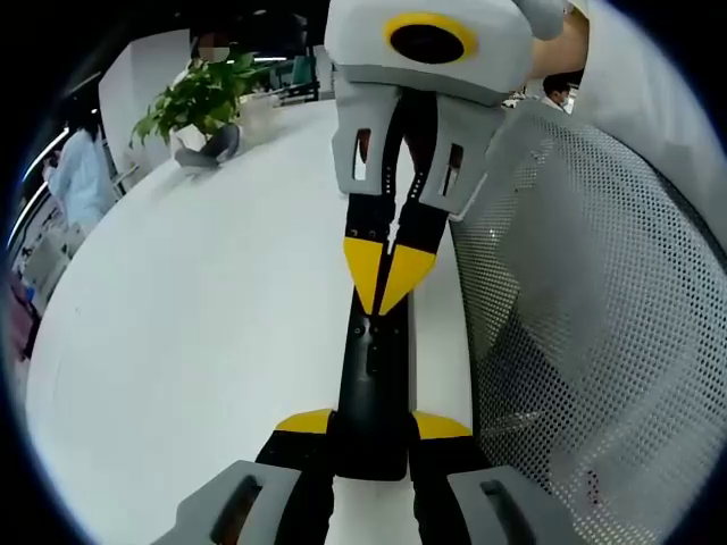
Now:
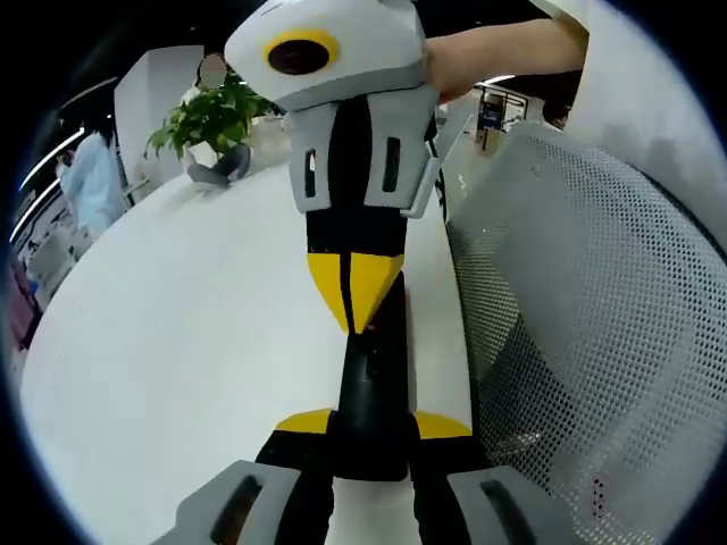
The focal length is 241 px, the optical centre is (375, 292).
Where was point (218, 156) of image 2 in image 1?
[206, 137]
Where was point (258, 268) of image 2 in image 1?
[250, 255]
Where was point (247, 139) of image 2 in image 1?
[235, 118]
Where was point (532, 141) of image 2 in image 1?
[539, 120]
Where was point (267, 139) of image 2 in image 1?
[256, 116]
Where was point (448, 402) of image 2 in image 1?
[448, 401]
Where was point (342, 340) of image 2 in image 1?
[341, 335]
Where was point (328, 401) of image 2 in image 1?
[328, 400]
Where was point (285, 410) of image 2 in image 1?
[285, 410]
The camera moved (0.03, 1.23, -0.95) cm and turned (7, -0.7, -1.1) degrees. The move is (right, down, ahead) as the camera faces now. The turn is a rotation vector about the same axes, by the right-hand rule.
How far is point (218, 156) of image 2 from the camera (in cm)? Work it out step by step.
Same point in image 1: (206, 137)
Lens distortion: too large to triangulate
Depth by eye ≈ 44.5 cm
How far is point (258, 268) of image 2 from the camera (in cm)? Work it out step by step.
Same point in image 1: (250, 255)
Lens distortion: too large to triangulate
Depth by eye ≈ 22.6 cm
